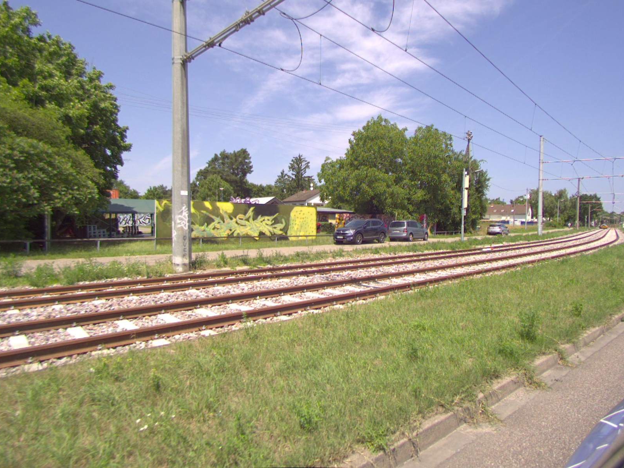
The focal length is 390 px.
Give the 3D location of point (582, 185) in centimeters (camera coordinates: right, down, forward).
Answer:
(5484, -953, 7975)

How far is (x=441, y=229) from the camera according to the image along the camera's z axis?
47.2 m

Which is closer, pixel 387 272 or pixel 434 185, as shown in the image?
pixel 387 272

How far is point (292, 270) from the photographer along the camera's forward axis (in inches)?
495

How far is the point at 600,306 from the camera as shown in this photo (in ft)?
22.5

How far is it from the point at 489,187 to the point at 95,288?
4562 centimetres

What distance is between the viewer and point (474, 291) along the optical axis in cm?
684

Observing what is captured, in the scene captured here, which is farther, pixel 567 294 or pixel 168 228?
pixel 168 228

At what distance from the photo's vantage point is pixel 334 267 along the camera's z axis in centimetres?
1183

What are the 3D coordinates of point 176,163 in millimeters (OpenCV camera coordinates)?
(-3892, -1944, 10996)

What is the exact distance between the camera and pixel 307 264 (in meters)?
13.1

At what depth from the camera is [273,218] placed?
32.7 m

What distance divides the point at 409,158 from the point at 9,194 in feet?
126

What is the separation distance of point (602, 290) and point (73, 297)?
10.4m

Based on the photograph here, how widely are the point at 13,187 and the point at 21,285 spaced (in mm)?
7308

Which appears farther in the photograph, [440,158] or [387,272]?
[440,158]

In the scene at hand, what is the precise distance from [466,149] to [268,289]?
4386 cm

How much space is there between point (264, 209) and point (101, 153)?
1280 centimetres

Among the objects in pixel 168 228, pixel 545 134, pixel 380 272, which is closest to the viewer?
pixel 380 272

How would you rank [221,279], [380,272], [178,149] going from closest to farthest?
1. [221,279]
2. [178,149]
3. [380,272]

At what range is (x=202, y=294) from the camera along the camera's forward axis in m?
8.01

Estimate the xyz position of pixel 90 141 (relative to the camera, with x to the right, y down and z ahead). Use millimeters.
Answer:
(-16089, -6482, 27633)

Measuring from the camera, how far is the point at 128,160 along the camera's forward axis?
99.1ft
